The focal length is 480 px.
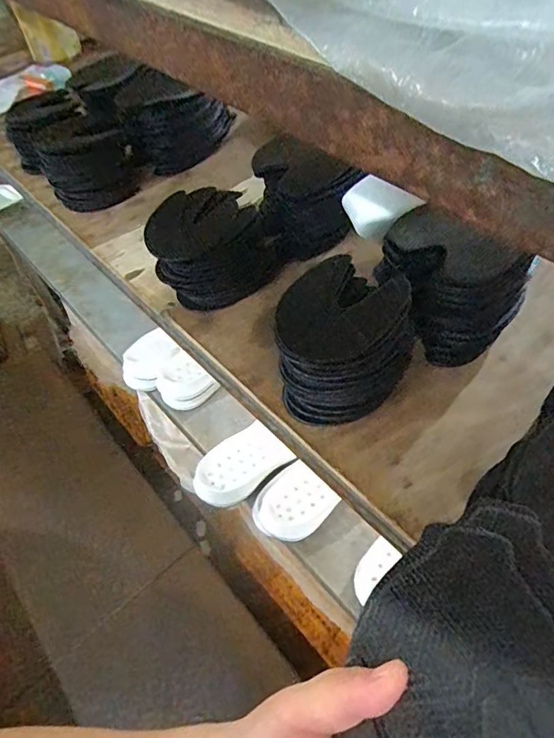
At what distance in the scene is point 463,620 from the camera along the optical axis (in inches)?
8.67

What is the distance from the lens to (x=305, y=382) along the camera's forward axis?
15.29 inches

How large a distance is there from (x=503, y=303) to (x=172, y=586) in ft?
3.875

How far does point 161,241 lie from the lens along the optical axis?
475mm

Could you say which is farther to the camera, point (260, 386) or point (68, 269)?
point (68, 269)

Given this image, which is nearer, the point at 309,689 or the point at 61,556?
the point at 309,689

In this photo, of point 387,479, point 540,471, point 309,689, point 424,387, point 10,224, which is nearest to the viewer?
point 309,689

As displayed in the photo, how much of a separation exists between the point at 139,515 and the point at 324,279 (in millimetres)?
1268

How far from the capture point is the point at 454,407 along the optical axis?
42.9 cm

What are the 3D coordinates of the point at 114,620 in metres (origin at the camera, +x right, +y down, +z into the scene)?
(-0.439, 0.681, 1.299)

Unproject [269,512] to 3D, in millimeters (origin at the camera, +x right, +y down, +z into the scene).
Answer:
(-11, 216, 722)

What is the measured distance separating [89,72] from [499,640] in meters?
0.986

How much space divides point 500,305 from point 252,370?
0.232m

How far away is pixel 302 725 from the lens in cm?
20.4

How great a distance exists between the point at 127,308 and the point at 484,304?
2.953 feet

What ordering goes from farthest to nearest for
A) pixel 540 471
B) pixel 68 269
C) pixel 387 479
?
pixel 68 269
pixel 387 479
pixel 540 471

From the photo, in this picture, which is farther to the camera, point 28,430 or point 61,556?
point 28,430

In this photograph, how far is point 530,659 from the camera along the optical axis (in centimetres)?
20.2

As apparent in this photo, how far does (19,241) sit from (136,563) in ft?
3.182

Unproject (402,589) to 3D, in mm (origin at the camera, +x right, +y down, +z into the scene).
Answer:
(62, 108, 235)

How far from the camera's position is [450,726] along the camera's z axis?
0.638 feet

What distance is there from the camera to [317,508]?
0.714 meters

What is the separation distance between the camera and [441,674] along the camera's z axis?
20.6 cm
